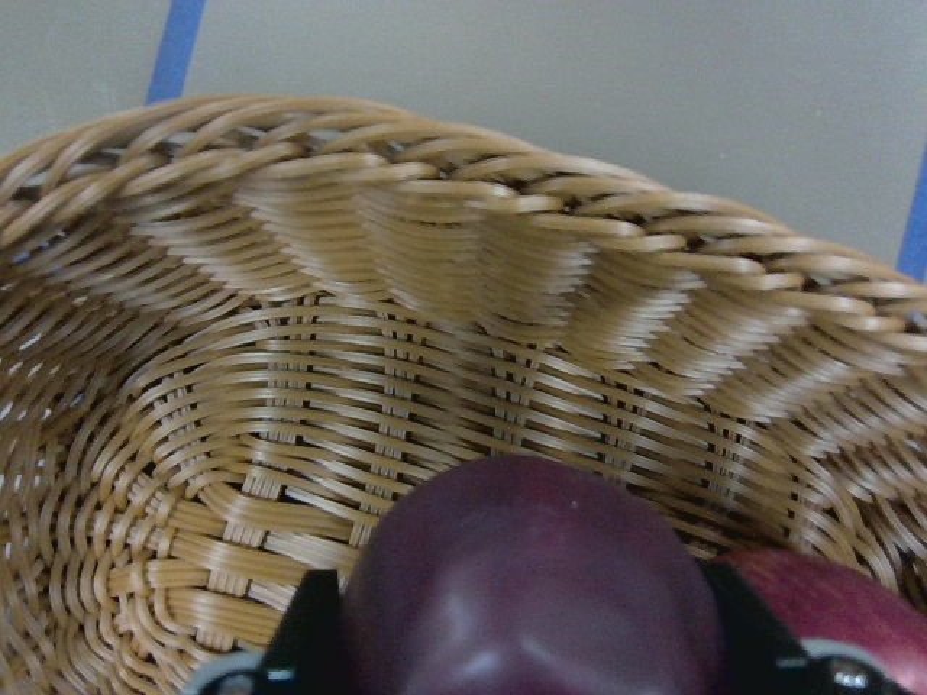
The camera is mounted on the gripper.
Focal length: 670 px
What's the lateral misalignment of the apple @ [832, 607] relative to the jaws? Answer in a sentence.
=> The sideways correction needed to align the end effector with the apple @ [832, 607] is 0.070 m right.
